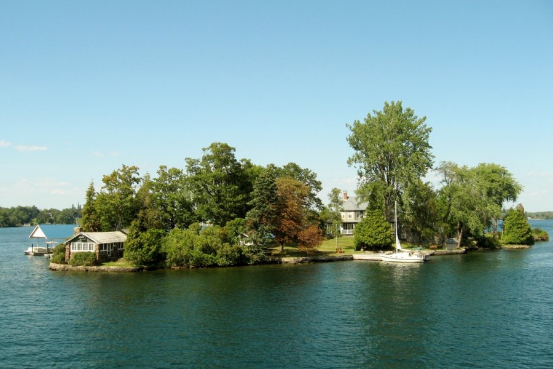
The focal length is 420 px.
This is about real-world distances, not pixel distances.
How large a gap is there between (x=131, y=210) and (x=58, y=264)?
16096 mm

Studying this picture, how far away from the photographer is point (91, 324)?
35.6 m

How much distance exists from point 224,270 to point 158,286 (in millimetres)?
13466

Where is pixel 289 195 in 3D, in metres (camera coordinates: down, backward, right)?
(1.94, -74.88, 2.38)

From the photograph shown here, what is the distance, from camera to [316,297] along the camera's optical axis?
44375mm

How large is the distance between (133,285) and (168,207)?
1142 inches

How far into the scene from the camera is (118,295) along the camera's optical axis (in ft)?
150

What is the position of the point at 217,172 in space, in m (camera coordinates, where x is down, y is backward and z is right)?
(-2.30, -79.69, -11.27)

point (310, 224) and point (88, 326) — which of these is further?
point (310, 224)

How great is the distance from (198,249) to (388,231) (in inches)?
1438

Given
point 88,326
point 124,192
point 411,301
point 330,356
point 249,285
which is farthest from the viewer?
point 124,192

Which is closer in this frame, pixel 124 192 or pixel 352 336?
pixel 352 336

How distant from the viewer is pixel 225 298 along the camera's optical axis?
43.6 m

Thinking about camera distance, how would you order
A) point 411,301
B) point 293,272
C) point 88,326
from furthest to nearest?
point 293,272 → point 411,301 → point 88,326

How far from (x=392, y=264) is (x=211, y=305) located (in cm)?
3733

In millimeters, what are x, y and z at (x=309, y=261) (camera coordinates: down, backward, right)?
(13332, -71750, 5683)

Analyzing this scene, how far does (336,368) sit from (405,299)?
19191 millimetres

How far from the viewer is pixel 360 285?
50469 mm

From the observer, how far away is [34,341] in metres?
31.6

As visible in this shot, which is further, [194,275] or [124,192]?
[124,192]

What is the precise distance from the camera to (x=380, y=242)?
78375 mm

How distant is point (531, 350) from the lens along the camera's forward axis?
1124 inches

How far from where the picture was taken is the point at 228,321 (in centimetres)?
3575
